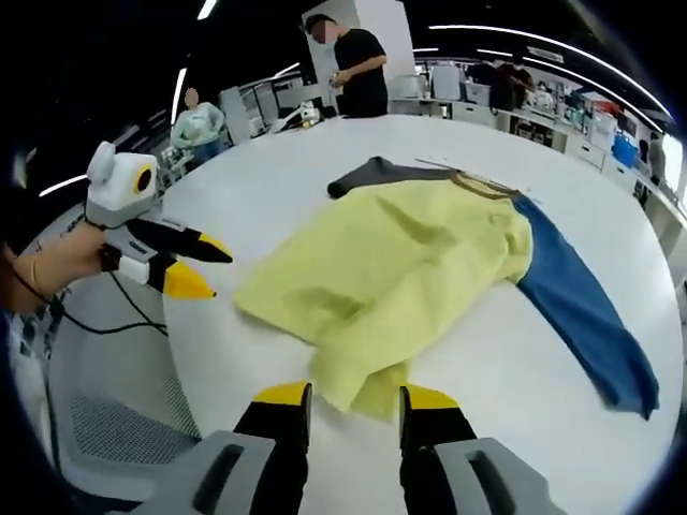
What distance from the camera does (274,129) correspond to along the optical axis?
116.8 cm

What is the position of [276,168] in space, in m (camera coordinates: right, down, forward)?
(-0.211, -0.308, 0.566)

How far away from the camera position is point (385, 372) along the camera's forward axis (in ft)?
0.539

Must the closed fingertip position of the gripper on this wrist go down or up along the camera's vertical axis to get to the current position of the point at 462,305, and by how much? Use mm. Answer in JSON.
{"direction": "up", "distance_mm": 31}

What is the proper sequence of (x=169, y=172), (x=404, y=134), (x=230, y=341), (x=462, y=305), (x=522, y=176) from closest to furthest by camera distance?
(x=462, y=305)
(x=230, y=341)
(x=522, y=176)
(x=404, y=134)
(x=169, y=172)

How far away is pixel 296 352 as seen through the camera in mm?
191

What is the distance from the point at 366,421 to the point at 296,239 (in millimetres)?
229

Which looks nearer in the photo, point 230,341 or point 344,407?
point 344,407

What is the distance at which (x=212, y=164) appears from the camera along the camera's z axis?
1.042m

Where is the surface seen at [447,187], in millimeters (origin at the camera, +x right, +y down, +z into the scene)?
(159, -150, 332)

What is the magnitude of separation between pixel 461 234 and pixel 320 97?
3.659 metres

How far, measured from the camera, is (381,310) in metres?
0.174

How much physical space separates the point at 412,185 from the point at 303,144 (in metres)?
0.619

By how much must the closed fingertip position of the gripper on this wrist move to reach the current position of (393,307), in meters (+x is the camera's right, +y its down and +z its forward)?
(0.022, -0.032, 0.049)

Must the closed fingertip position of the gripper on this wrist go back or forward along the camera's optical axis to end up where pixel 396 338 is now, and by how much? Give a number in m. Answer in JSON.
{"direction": "forward", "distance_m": 0.038}

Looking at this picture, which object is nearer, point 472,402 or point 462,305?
point 472,402

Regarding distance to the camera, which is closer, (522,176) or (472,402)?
(472,402)

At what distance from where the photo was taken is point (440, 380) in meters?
0.153

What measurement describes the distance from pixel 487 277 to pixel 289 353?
19.8cm

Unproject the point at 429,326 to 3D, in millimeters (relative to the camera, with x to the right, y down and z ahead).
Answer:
(64, 40, 175)

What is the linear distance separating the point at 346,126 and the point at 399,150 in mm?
506

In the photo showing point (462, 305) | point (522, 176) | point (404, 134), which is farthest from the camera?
point (404, 134)

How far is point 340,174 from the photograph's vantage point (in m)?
0.441

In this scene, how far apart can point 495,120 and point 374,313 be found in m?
2.434

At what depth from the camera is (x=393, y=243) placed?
24.5 centimetres

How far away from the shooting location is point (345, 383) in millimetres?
147

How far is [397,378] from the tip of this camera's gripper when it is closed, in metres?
0.046
